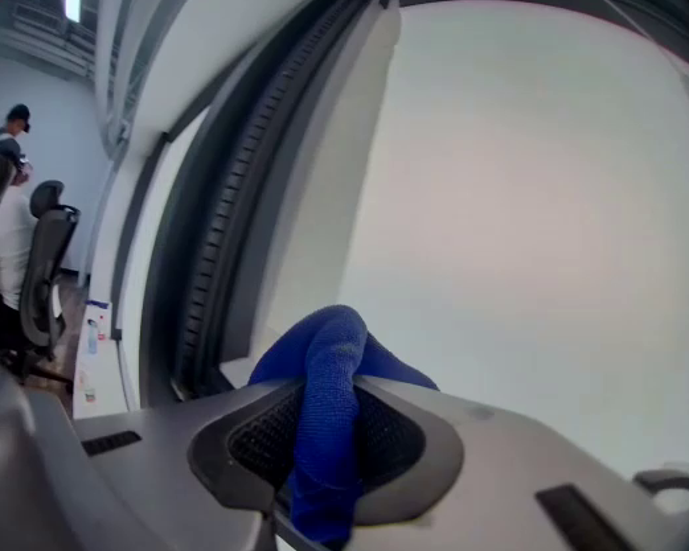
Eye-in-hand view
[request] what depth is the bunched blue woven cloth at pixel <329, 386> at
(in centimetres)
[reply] 8.5 centimetres.
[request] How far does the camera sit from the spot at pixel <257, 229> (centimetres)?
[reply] 18.6 centimetres.
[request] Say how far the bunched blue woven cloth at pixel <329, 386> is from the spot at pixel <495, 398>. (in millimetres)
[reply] 122 millimetres.
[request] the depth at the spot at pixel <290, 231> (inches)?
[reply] 8.7 inches.
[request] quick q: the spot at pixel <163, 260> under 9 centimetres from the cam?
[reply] Nope.
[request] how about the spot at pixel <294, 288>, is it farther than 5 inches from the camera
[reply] Yep.
